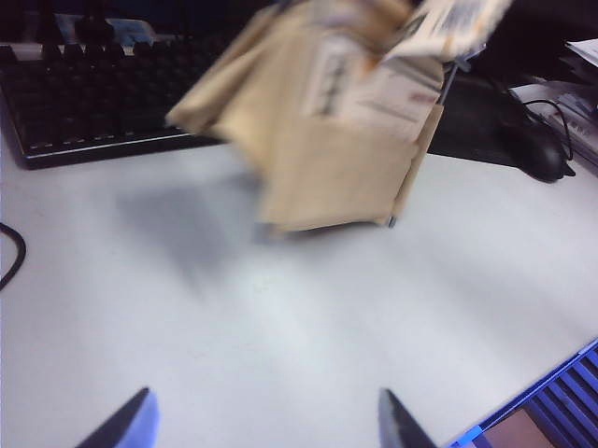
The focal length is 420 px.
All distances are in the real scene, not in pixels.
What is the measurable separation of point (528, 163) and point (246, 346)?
0.472m

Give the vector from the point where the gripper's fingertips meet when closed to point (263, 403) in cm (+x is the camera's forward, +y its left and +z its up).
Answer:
(15.9, 1.6, -6.9)

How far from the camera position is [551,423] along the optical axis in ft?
3.750

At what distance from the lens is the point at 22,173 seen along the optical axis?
1.103 ft

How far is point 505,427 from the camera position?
1135 mm

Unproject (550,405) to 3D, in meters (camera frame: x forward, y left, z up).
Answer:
(1.150, -0.659, -0.488)

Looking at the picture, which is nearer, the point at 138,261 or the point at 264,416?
the point at 264,416

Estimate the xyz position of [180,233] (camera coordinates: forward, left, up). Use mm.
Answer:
(334, 99, -7)

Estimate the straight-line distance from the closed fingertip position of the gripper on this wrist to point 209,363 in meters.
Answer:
0.183

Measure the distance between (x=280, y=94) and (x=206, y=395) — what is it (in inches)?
7.05

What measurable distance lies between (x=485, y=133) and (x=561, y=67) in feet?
1.010

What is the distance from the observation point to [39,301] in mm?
265

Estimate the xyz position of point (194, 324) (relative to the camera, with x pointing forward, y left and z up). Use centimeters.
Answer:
(28.0, 7.4, -6.6)

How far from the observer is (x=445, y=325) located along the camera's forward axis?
33.6 centimetres

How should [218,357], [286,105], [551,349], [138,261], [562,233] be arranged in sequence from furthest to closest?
[562,233], [551,349], [138,261], [218,357], [286,105]

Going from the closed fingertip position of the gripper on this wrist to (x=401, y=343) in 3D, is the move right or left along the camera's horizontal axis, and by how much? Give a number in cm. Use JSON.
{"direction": "right", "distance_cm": 7.9}

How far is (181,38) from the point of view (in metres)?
0.538

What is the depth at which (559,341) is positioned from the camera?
356 mm

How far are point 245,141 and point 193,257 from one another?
121 mm

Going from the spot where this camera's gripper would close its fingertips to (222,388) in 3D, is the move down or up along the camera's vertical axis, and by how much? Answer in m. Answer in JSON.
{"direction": "down", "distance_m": 0.060}

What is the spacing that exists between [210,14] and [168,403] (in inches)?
19.35

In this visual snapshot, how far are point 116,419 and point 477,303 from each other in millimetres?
337

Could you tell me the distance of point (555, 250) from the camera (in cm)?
45.1

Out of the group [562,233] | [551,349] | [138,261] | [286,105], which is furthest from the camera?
[562,233]

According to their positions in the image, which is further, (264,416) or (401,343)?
(401,343)

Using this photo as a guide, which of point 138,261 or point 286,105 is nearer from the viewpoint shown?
point 286,105

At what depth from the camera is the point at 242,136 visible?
9.25 inches
